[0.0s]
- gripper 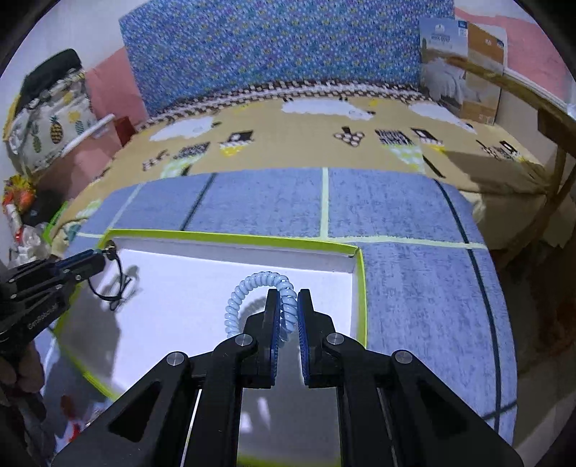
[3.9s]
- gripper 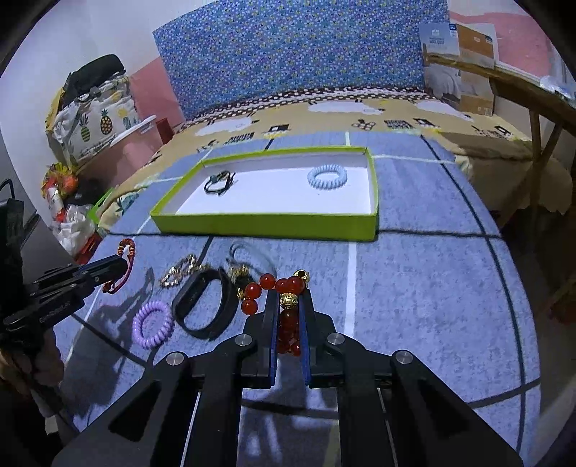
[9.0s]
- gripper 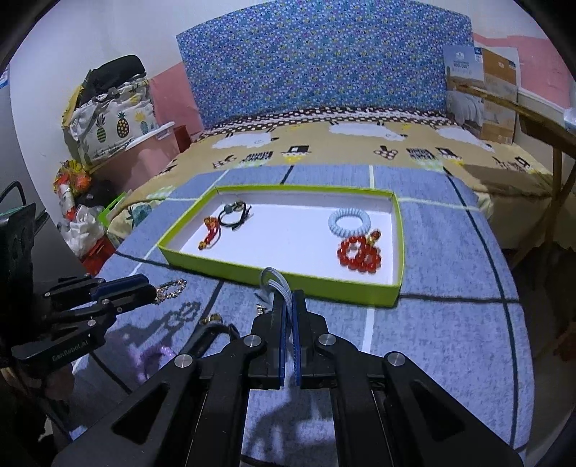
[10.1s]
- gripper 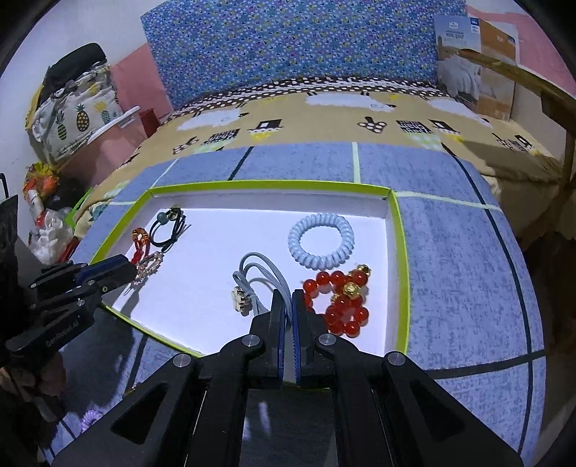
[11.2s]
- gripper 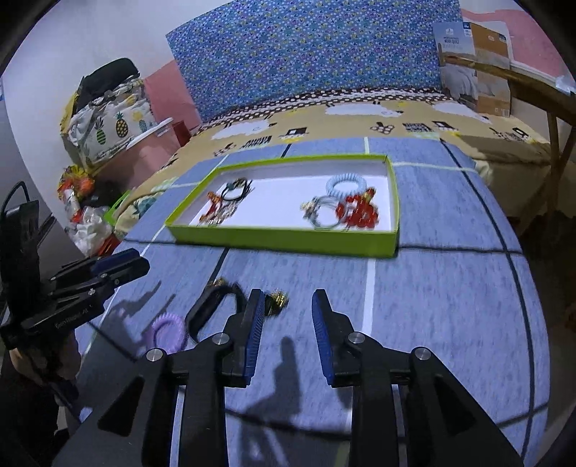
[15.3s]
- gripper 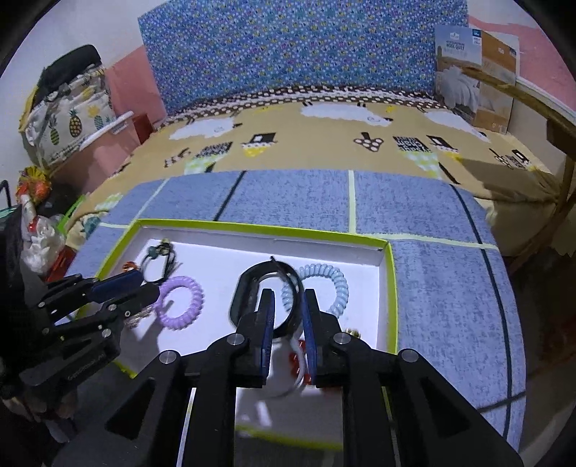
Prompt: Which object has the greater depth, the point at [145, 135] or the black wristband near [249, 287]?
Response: point at [145, 135]

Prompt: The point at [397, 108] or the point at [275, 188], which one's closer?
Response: point at [275, 188]

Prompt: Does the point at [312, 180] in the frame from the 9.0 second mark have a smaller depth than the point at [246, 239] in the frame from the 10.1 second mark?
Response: No.

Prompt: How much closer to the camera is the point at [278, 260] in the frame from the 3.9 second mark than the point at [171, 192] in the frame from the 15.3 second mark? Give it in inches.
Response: 4.4

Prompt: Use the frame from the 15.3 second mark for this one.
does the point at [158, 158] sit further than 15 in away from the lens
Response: Yes.

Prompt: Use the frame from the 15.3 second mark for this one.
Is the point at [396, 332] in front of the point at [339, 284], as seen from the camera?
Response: Yes.

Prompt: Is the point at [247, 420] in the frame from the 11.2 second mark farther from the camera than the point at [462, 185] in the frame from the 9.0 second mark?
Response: No.

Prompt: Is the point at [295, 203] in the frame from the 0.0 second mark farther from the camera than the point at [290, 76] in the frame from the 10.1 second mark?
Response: No.

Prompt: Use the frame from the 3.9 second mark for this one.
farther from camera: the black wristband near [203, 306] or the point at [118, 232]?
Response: point at [118, 232]

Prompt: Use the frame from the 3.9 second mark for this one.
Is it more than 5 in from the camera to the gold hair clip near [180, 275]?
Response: Yes.

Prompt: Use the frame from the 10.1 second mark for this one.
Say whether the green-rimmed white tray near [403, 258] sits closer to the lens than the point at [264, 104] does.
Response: Yes.

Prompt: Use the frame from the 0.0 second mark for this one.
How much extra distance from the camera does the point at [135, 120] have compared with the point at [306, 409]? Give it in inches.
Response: 36.5

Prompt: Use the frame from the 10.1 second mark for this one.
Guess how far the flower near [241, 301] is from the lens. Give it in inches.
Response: 5.6

